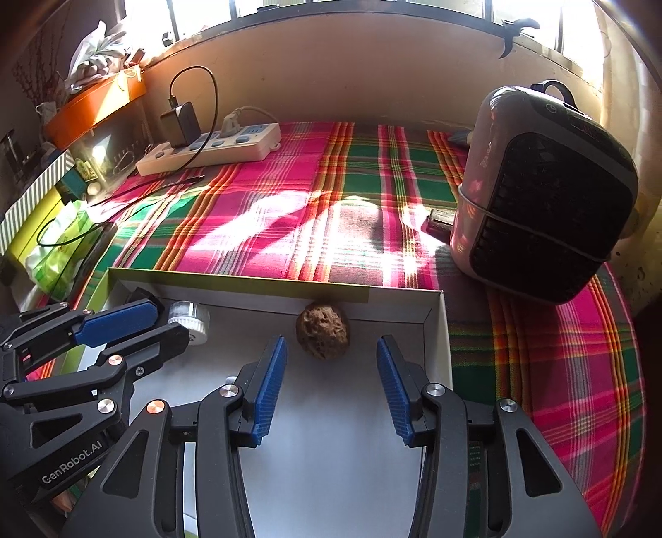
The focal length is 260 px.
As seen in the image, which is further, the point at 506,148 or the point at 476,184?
the point at 476,184

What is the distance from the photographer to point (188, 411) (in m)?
0.067

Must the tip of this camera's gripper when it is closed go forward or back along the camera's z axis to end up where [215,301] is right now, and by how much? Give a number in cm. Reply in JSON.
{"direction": "forward", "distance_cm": 2.5}

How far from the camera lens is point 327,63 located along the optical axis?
0.967 feet

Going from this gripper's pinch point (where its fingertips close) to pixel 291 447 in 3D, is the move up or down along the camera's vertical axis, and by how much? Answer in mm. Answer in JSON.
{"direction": "down", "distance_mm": 51}

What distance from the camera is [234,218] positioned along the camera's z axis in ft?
0.716

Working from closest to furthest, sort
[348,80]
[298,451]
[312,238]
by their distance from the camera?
[298,451] < [312,238] < [348,80]

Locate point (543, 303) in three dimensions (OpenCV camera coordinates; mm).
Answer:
(166, 20, 145)

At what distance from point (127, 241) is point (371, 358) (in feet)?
0.919

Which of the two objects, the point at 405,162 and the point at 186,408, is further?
the point at 405,162

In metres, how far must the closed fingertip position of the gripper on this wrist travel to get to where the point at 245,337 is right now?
0.055

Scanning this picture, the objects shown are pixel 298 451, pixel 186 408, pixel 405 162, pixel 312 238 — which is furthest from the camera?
pixel 405 162

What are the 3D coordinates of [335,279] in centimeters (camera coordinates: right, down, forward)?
(0.5, 0.1, 17.0)

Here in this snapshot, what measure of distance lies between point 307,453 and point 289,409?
0.085 ft

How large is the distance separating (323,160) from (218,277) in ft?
0.664

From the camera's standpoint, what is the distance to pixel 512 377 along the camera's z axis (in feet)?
0.388

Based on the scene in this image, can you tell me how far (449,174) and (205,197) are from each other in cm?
27.2

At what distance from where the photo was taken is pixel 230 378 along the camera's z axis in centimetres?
12.4

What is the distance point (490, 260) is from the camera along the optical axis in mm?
131

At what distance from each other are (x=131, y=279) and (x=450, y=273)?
240 mm

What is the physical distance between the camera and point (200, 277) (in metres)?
0.137

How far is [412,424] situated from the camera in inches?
2.61

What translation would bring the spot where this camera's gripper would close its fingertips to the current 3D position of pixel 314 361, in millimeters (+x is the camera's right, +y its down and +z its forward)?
(-9, 10, 7)

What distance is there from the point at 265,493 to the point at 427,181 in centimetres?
29.0

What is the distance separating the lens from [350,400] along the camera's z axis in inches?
4.82

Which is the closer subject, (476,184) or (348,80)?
(476,184)

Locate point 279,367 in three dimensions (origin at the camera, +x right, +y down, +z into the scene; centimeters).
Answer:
(-2.1, 3.8, 10.1)
